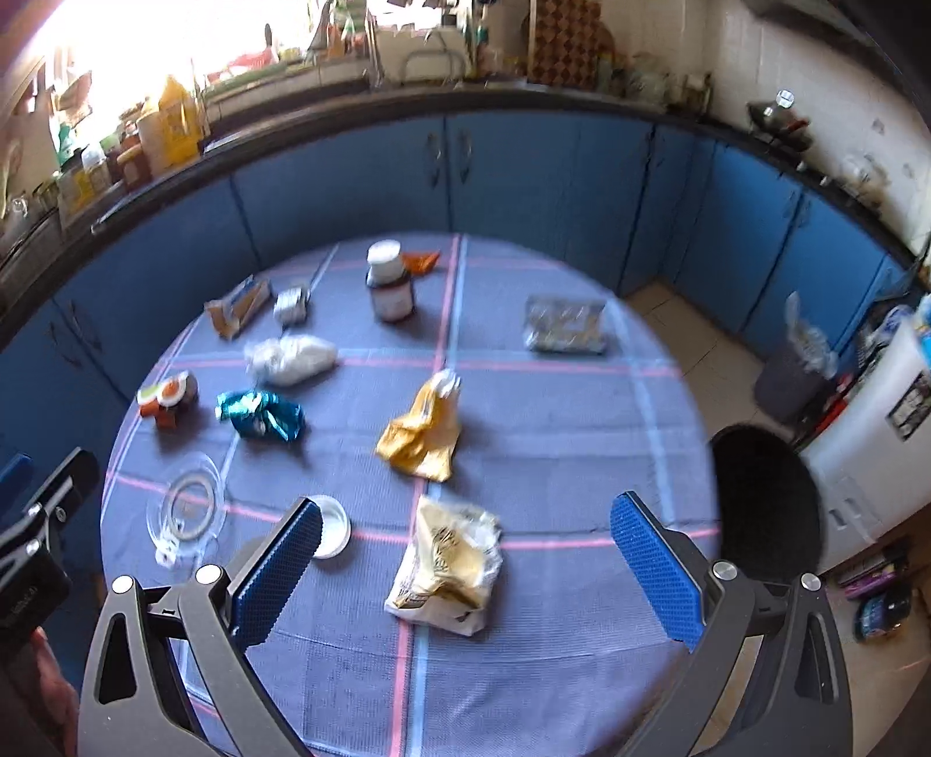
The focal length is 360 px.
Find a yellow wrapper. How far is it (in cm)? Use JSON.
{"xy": [425, 431], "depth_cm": 24.5}
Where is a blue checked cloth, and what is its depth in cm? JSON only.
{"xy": [553, 466], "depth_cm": 24.1}
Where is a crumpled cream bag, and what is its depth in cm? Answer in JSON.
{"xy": [448, 571], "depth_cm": 17.3}
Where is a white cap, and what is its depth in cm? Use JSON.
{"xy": [385, 254], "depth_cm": 29.0}
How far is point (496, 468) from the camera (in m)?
0.241
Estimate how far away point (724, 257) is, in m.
1.055
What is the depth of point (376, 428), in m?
0.263
